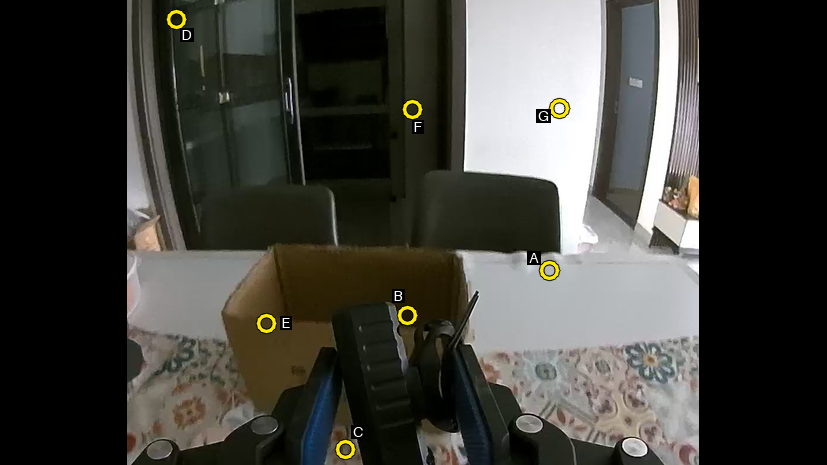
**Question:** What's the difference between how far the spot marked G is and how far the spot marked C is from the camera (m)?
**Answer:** 1.072 metres.

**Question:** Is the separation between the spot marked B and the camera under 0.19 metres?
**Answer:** No.

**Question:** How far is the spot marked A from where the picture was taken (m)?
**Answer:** 0.683 metres.

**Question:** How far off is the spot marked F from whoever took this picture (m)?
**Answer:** 1.630 metres.

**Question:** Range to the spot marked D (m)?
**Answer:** 1.277 metres.

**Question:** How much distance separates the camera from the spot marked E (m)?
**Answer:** 0.300 metres.

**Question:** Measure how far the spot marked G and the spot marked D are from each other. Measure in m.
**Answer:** 1.858 metres.

